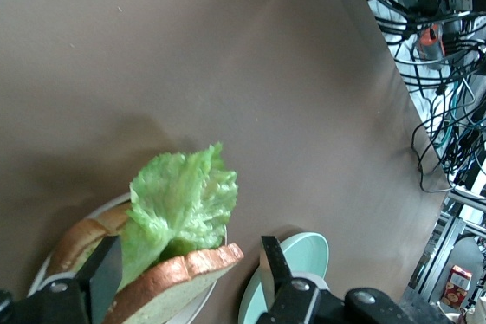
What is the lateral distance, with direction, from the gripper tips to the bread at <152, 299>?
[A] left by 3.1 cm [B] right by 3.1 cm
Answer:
[A] left by 3.1 cm
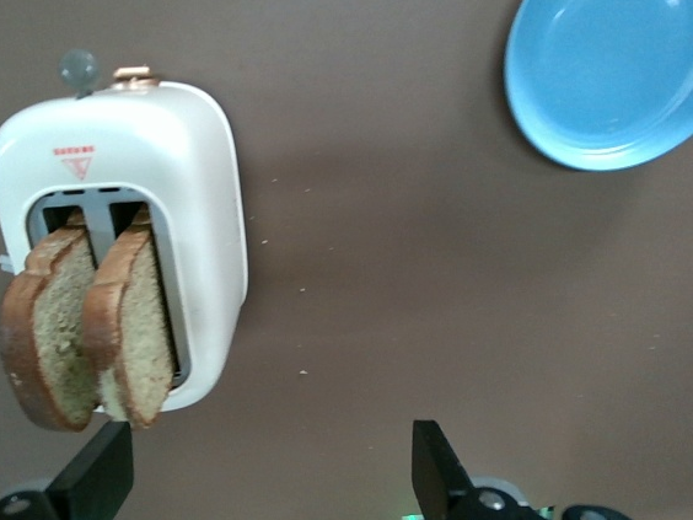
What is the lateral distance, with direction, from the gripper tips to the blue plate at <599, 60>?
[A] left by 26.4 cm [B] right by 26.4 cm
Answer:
[B] right by 26.4 cm
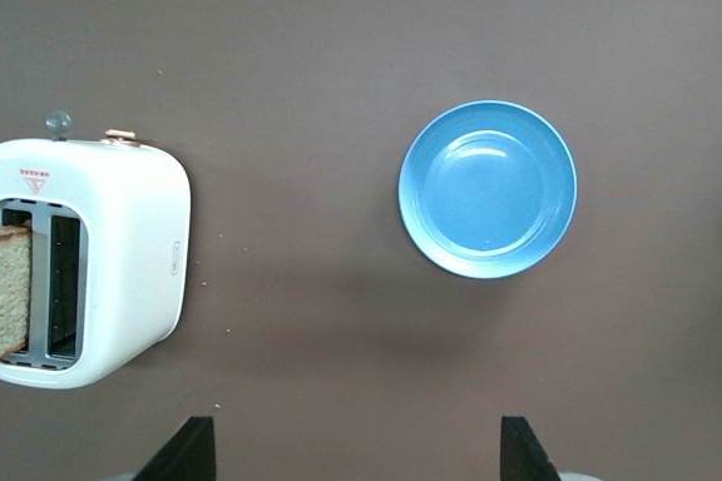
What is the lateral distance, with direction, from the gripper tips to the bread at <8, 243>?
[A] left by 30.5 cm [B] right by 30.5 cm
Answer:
[A] left by 30.5 cm
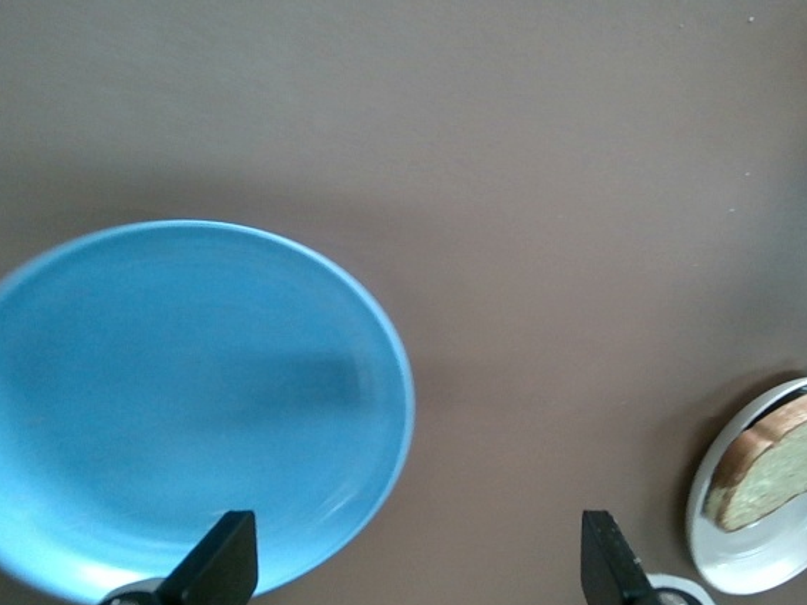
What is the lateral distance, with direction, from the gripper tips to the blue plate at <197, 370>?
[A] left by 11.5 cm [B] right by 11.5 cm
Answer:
[A] left by 11.5 cm
